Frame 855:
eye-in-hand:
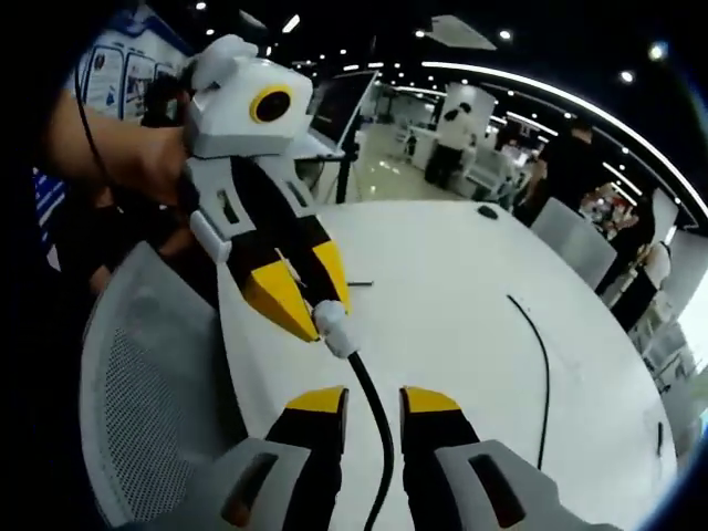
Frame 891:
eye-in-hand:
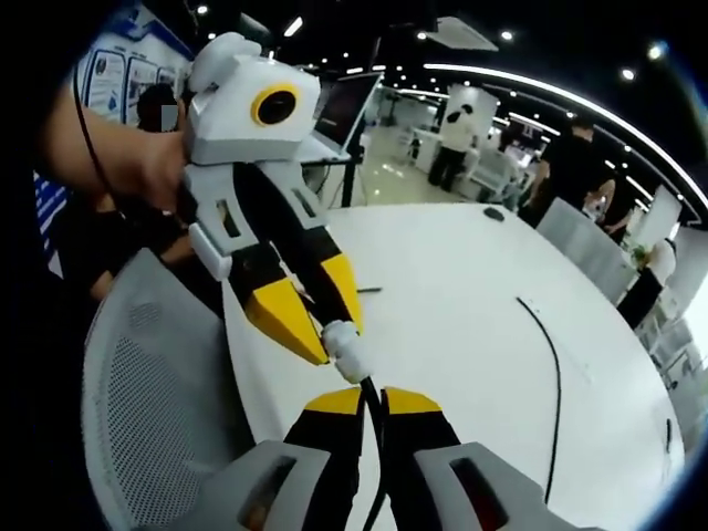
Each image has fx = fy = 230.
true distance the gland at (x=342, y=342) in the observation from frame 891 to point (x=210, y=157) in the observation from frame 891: 11.6 cm
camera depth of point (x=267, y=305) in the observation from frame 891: 9.6 cm
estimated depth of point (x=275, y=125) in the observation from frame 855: 11.5 cm
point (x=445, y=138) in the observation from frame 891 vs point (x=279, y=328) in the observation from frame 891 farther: point (x=445, y=138) in the observation from frame 891
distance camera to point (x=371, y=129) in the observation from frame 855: 466.3 cm
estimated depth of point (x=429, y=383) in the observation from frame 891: 29.4 cm
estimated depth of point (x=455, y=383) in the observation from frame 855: 30.4 cm
